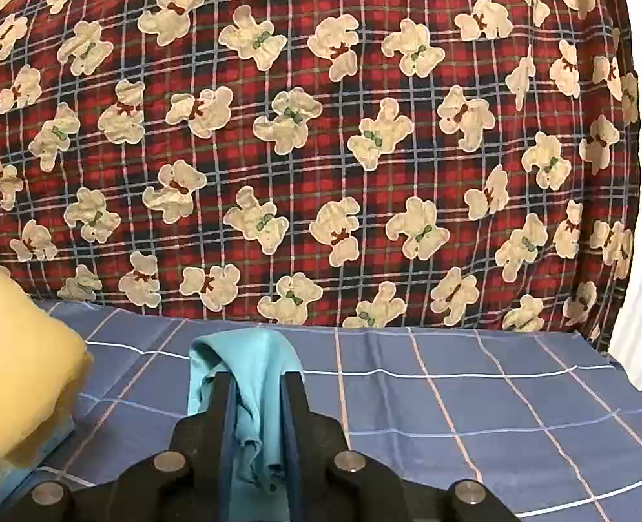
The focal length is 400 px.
greater camera distance (the red plaid bear-print cloth at (249,95), point (459,302)): Point (459,302)
point (264,424) distance from viewpoint: 10.7 cm
point (124,183) depth estimate: 40.4 cm
farther from viewpoint point (70,479) vs point (577,234): Point (577,234)
Euclidean the red plaid bear-print cloth at (249,95)–point (264,424): 36.8 cm
point (68,433) depth from viewpoint: 21.2 cm
straight-line distance point (459,302) to point (70,479): 44.1 cm
